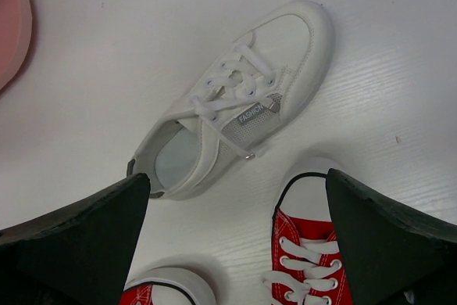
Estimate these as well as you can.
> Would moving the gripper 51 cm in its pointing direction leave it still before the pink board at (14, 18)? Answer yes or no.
no
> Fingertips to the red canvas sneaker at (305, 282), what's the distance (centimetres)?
16 cm
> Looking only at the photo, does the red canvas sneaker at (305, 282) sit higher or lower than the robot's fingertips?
lower
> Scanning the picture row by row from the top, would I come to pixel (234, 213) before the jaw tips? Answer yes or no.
no
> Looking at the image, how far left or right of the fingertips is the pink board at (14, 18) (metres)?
left: 0.28 m
